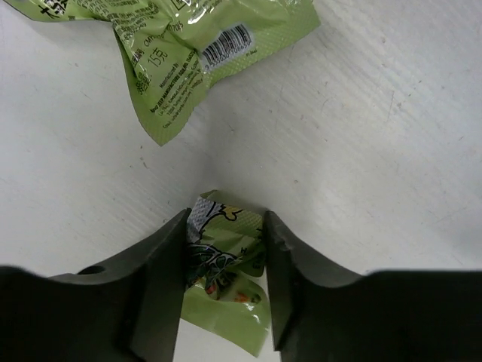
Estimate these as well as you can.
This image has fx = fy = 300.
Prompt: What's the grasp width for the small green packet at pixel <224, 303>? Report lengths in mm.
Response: 33

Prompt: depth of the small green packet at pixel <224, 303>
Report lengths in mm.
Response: 138

